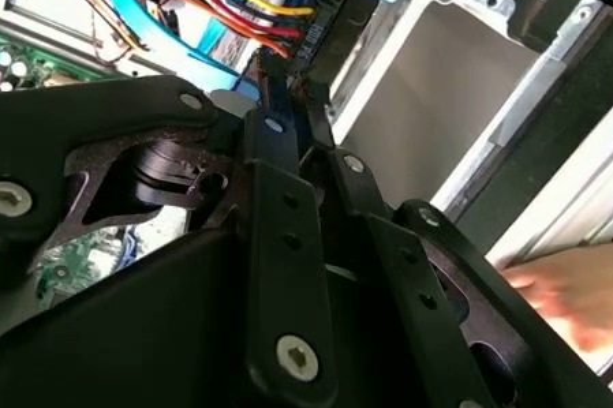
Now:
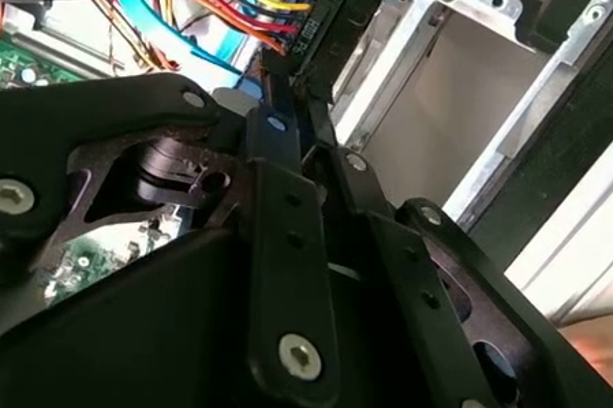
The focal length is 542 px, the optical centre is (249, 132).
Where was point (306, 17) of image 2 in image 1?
[309, 22]
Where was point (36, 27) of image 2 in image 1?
[6, 7]
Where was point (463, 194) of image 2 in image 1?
[456, 179]
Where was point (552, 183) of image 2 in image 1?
[538, 169]
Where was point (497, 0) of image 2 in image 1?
[492, 0]
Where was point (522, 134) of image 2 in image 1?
[512, 124]
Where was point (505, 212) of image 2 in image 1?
[495, 196]
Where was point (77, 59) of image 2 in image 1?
[53, 39]
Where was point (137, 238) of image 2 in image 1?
hidden
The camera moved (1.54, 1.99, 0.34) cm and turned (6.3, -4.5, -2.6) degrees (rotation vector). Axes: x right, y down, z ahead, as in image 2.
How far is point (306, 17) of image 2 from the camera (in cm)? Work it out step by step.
In image 1: (309, 22)
Lens distortion: small
Corrected for the turn = (309, 22) rotated by (-6.3, 4.5, 2.6) degrees = (355, 86)
Shift in y = 86 − 17 = 69 px
Pixels from centre = 86 − 132 = -46 px
Depth = (focal length × move down − pixels from centre × move ahead) / shift = (542 × 1.99 − (-46) × 0.34) / 69 = (1078.58 − (-15.64)) / 69 = 1094.22 / 69 = 15.9 cm
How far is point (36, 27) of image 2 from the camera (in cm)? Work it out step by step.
In image 1: (6, 7)
Lens distortion: small
Corrected for the turn = (6, 7) rotated by (-6.3, 4.5, 2.6) degrees = (64, 62)
Shift in y = 62 − 27 = 35 px
Pixels from centre = 62 − 132 = -70 px
Depth = (focal length × move down − pixels from centre × move ahead) / shift = (542 × 1.99 − (-70) × 0.34) / 35 = (1078.58 − (-23.8)) / 35 = 1102.38 / 35 = 31.5 cm
